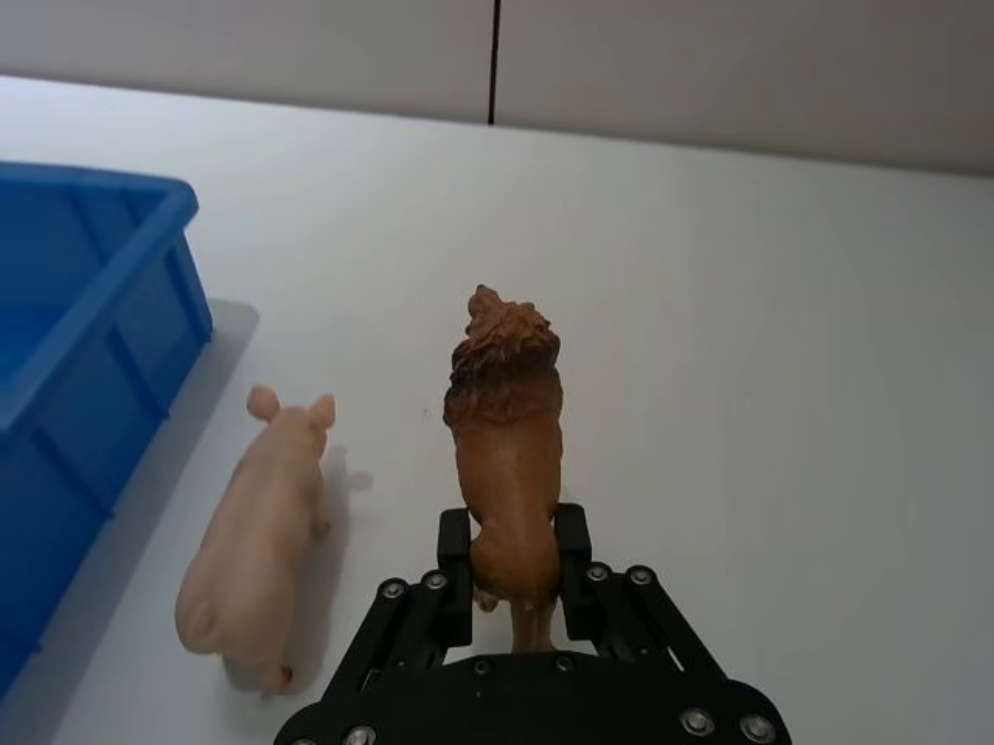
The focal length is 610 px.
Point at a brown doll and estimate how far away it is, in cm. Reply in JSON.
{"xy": [503, 413], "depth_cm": 16.3}
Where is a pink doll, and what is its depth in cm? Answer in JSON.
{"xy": [258, 537], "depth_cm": 16.8}
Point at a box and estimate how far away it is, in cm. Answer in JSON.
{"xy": [95, 194], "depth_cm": 24.9}
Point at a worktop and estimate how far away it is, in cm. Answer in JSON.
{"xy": [746, 342], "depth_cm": 30.5}
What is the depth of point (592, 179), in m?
0.408
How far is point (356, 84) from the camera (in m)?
0.455
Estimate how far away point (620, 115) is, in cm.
45.0
